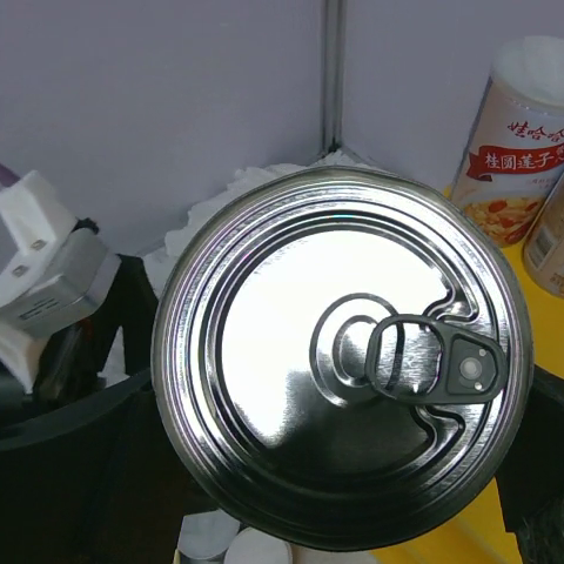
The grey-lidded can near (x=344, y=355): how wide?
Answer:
3.1 inches
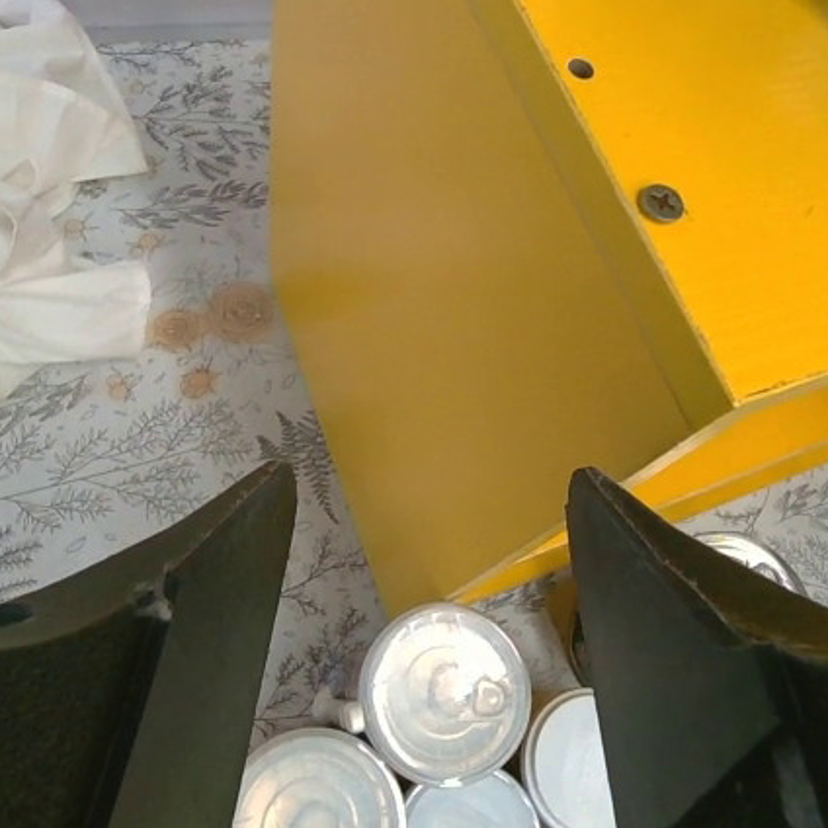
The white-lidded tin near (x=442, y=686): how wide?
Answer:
2.6 inches
